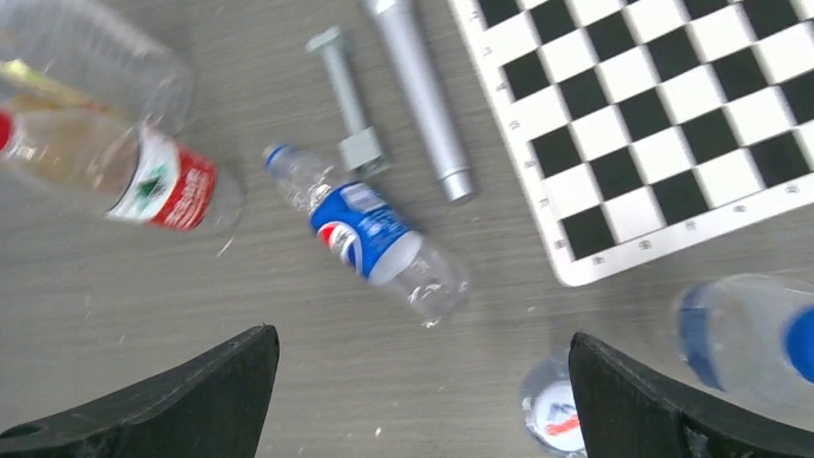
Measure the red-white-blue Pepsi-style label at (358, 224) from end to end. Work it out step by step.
Real size: about 6.1 cm
Edges: (332, 251), (383, 200)
Size in the image = sqrt((383 - 332)^2 + (251 - 200)^2) = 72 px
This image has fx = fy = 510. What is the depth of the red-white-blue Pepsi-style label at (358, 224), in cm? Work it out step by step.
Depth = focal length * real size / size in the image = 510 * 6.1 / 72 = 43.2 cm
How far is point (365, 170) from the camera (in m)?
0.46
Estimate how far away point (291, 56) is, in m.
0.51
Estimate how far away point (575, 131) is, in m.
0.43
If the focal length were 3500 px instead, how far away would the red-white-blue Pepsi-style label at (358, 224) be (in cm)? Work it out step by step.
Depth = focal length * real size / size in the image = 3500 * 6.1 / 72 = 296.5 cm
